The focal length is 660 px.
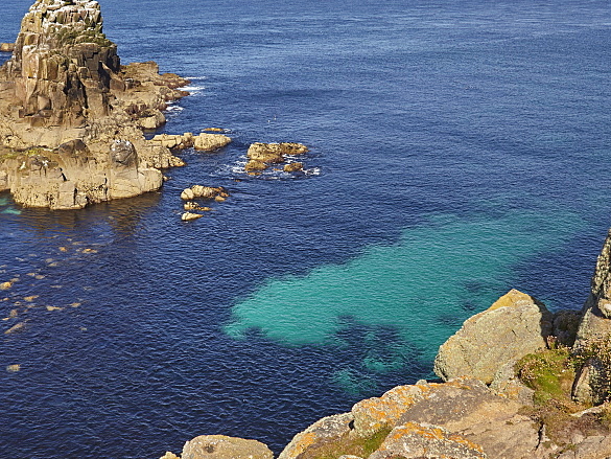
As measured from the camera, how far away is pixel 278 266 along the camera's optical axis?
7042 cm

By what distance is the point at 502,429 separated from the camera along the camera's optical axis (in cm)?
2590

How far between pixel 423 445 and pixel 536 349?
1347cm

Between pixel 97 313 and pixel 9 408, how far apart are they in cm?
1420

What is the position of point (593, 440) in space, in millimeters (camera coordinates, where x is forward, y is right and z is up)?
(23796, 9447, -6979)

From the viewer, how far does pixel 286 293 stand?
6561 centimetres

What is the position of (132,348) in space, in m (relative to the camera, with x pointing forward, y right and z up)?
(55.75, -14.81, -10.19)

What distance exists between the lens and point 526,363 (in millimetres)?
31634

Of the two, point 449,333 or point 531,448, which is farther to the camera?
point 449,333

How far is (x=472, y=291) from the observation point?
2592 inches

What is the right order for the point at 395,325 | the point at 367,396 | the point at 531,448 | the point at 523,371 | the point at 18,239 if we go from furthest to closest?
the point at 18,239
the point at 395,325
the point at 367,396
the point at 523,371
the point at 531,448

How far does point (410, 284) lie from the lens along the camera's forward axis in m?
67.4

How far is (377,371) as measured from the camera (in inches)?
2147

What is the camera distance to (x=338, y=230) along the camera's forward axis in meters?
78.5

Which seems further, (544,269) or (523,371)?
(544,269)

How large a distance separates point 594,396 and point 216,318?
39.0 metres

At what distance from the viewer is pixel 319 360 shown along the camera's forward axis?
56.0 meters

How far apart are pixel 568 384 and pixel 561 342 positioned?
4.85 m

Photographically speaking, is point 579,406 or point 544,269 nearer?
point 579,406

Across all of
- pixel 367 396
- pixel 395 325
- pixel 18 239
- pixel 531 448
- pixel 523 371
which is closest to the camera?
pixel 531 448

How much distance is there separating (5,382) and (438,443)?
131 ft

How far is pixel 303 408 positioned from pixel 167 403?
401 inches

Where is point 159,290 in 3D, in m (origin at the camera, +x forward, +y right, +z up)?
(65.55, -14.67, -6.10)
